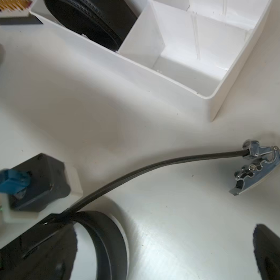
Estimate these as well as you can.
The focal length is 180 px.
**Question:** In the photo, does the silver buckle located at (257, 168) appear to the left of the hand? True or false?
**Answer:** false

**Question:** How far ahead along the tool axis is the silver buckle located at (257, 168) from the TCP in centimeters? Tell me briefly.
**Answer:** Around 11.3 cm to go.

